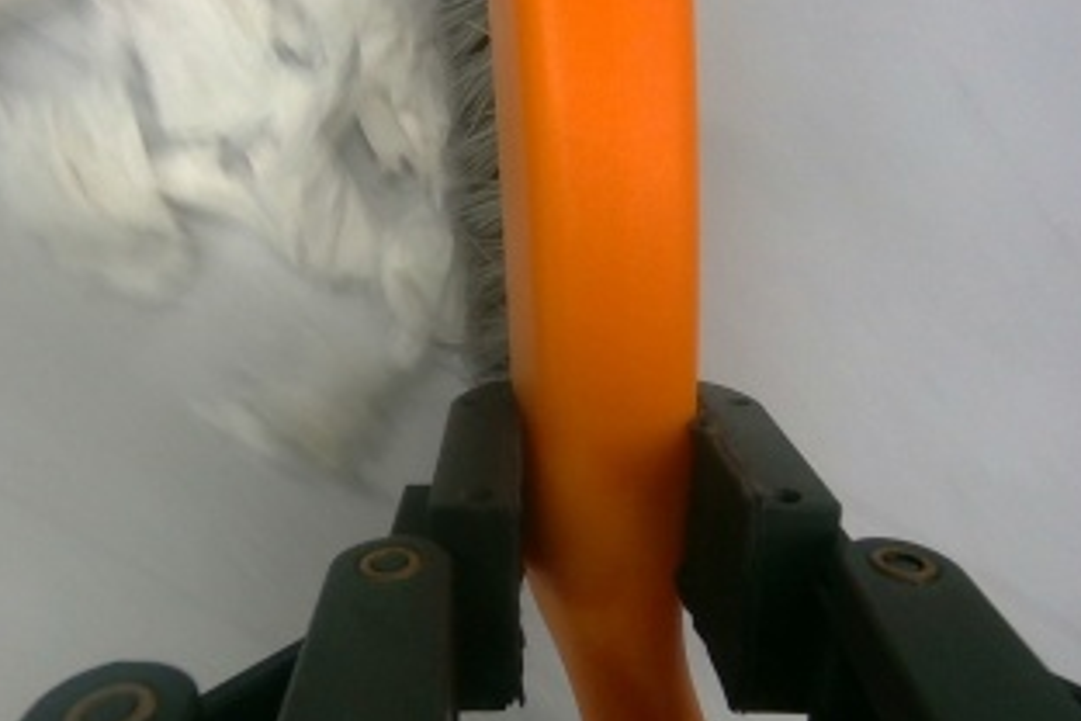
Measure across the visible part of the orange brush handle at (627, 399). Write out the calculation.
Physical size ≈ 2.1 cm
Edge pixels: (521, 405), (694, 396)
Apparent size = √((694 − 521)² + (405 − 396)²) = 173 px
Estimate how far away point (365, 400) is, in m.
0.17
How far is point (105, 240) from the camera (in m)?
0.16
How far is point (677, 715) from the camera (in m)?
0.10
